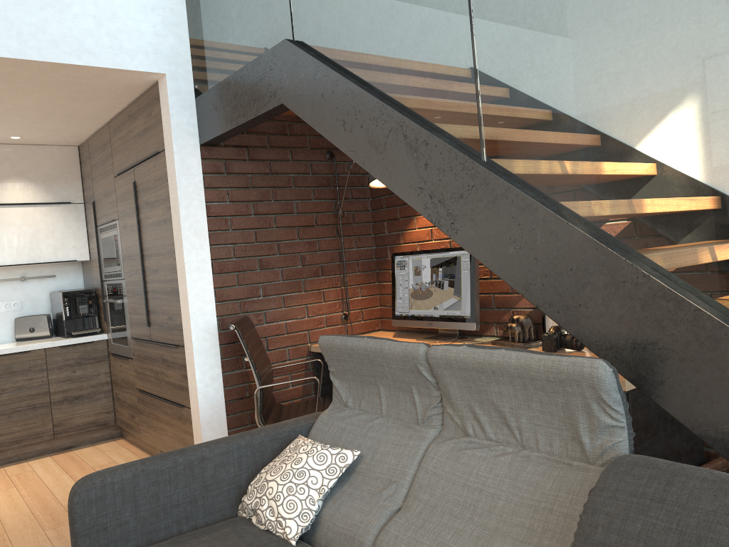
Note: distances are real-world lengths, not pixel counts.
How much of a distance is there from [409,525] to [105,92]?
125 inches

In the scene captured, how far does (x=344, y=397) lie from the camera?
8.09 feet

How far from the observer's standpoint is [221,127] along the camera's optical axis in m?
3.39

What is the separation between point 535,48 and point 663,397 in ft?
3.32

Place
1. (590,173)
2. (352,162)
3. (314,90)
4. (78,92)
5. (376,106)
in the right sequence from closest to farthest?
(590,173) → (376,106) → (314,90) → (78,92) → (352,162)

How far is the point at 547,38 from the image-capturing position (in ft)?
5.82

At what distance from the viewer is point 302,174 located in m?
4.06

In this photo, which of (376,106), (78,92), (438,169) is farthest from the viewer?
(78,92)

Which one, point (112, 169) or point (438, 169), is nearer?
point (438, 169)

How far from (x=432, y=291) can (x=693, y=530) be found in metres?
2.52

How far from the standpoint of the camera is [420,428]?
6.82 feet

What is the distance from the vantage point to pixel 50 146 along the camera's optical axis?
16.7ft

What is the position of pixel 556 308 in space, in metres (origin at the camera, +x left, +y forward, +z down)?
(-0.54, 1.78, 0.10)

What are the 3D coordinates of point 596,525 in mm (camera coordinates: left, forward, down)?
(-498, 1352, 541)

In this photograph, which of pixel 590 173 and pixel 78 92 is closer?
pixel 590 173

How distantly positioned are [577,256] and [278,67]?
5.75 feet

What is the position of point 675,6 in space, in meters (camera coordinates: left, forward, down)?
(-0.73, 1.49, -0.63)

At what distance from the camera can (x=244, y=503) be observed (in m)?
2.21

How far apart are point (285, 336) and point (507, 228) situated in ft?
7.57

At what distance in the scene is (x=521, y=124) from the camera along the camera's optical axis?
1.87 m

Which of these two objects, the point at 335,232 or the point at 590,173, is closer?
the point at 590,173

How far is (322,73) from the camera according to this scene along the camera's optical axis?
8.50ft

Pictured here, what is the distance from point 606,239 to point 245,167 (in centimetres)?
259
